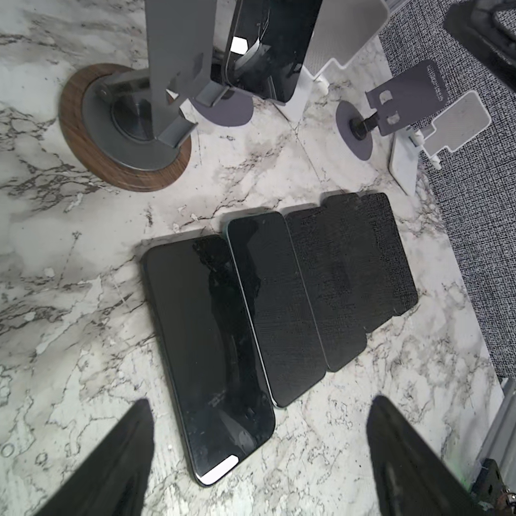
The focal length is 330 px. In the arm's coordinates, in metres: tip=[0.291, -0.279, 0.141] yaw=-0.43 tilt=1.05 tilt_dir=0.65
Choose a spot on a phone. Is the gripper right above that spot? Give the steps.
Phone: pixel (201, 319)
Where the gripper would land: (105, 399)
Error right in the image ≈ 0.055 m
Error up in the image ≈ 0.046 m
Image right, in the arm's axes = (cos(yaw), sin(yaw)) = (cos(-0.43), sin(-0.43)) = (0.909, -0.417)
Image up, in the arm's axes = (-sin(yaw), cos(yaw)) = (0.417, 0.909)
Move = error right · image right + error up · image up = 0.055 · (0.909, -0.417) + 0.046 · (0.417, 0.909) = (0.069, 0.019) m
Goal = tip + move = (0.291, -0.279) + (0.069, 0.019) = (0.360, -0.260) m
Distance to move = √(0.069² + 0.019²) = 0.072 m
Lined up (within 0.02 m)? 0.072 ≥ 0.02, so no
